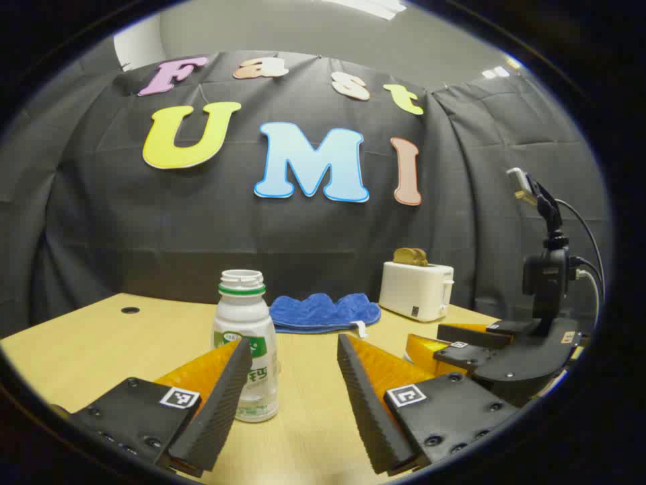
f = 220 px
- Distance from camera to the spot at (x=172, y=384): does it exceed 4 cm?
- Yes.
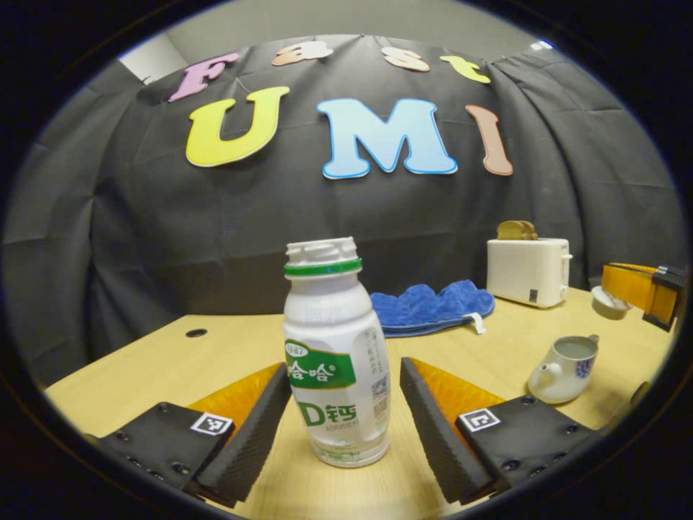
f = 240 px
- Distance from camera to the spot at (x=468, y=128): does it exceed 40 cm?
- Yes.
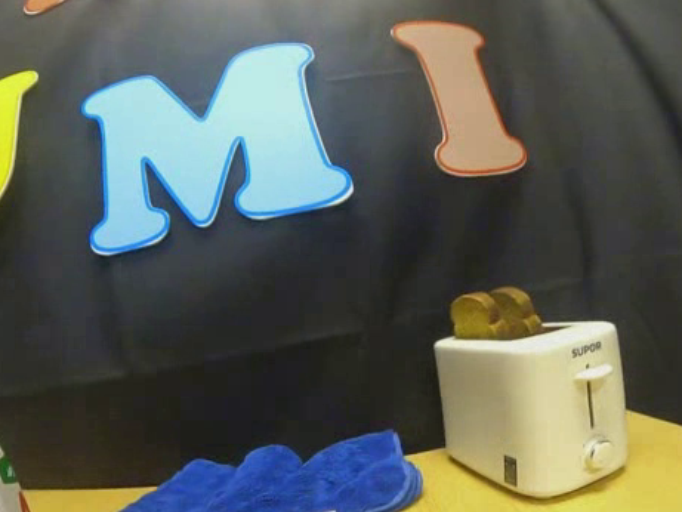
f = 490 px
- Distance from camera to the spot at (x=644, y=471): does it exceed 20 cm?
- Yes.
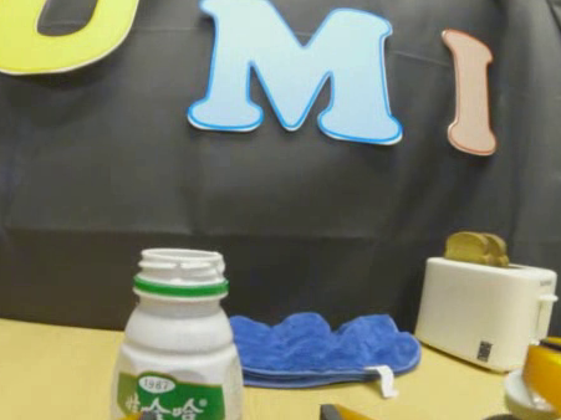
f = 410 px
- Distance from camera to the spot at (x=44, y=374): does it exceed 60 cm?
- No.
